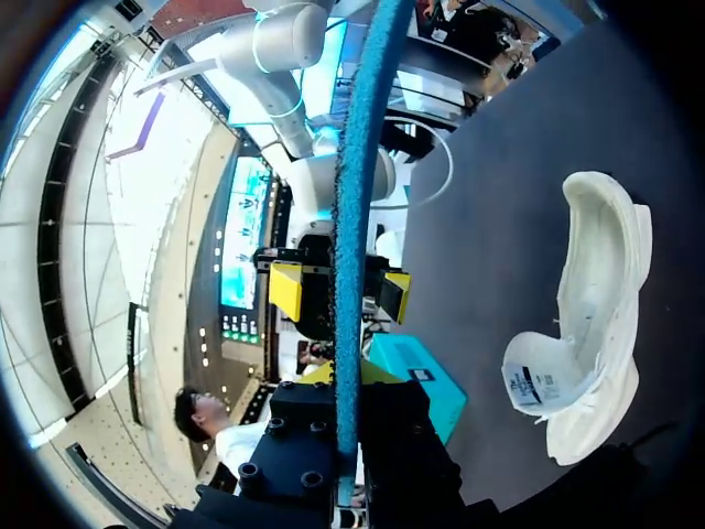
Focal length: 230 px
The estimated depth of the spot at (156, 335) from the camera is 3.82m.
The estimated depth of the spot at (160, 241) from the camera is 3.79m.
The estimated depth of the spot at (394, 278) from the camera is 0.19m.
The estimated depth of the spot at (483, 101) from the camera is 1.34m.
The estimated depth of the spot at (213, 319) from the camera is 5.80m.
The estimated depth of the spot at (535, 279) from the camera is 0.27m.
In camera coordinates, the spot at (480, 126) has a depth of 0.41m.
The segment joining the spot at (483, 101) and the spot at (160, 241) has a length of 5.84m.
